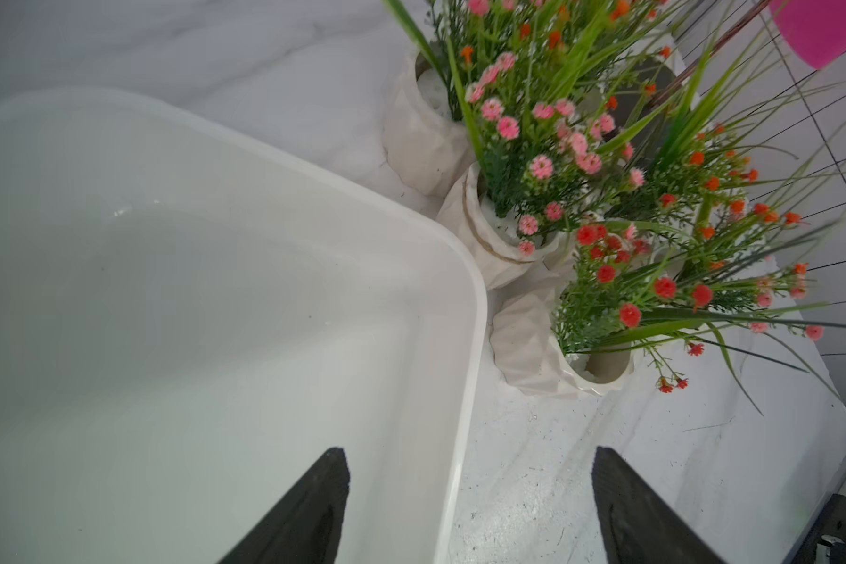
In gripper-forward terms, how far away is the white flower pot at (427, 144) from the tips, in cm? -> Around 18.5 cm to go.
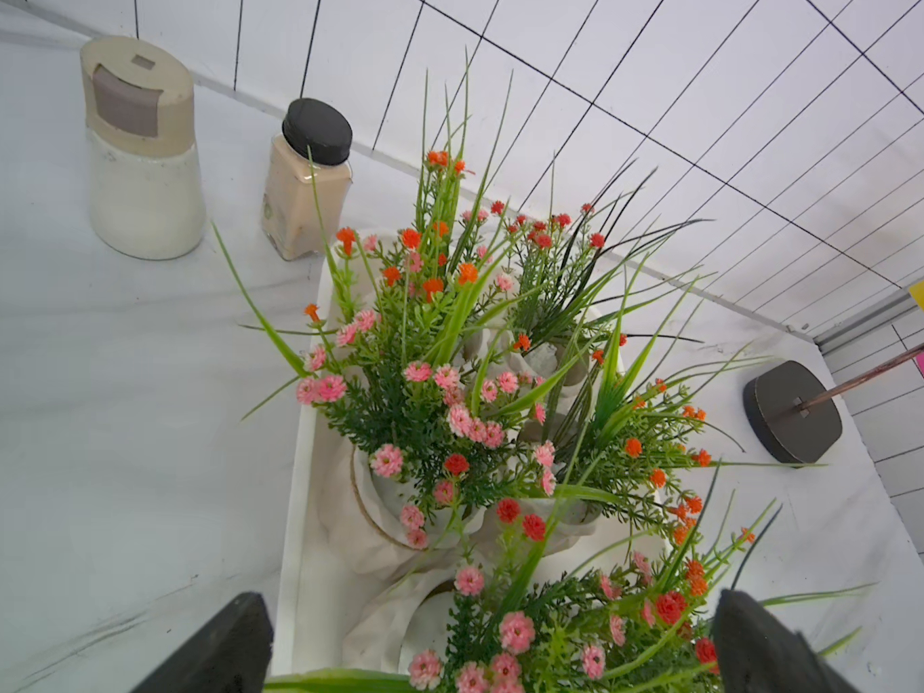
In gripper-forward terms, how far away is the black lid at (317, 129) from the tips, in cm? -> Around 25.5 cm to go.
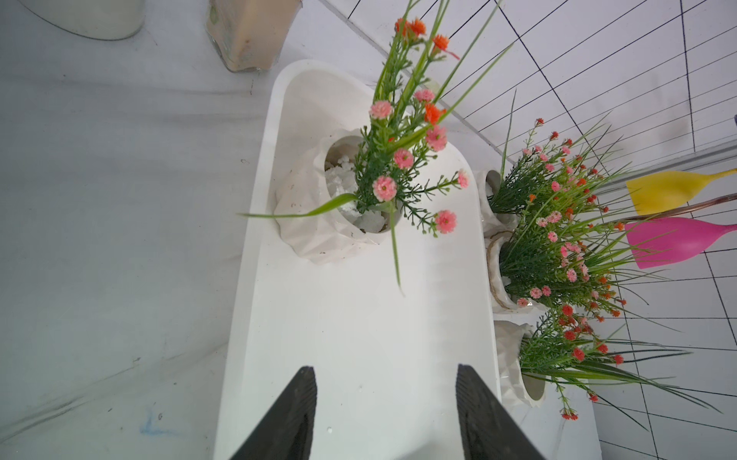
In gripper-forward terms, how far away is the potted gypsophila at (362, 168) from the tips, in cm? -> Around 8.5 cm to go.
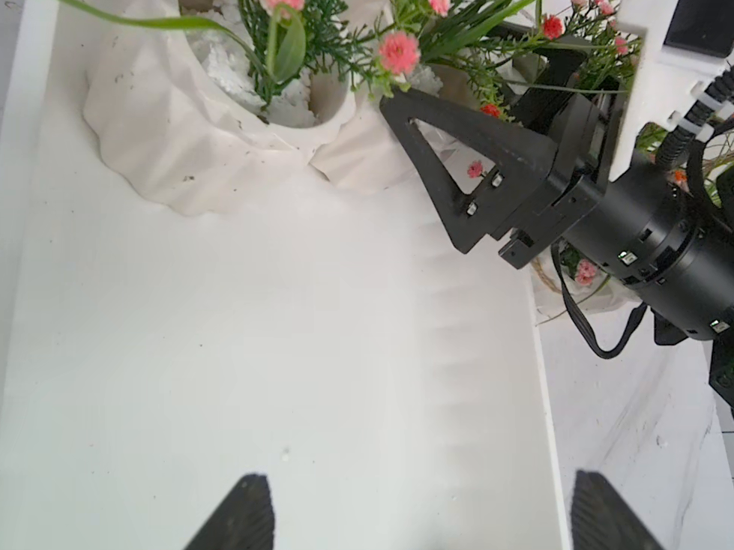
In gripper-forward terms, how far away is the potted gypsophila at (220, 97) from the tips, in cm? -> Around 10.5 cm to go.
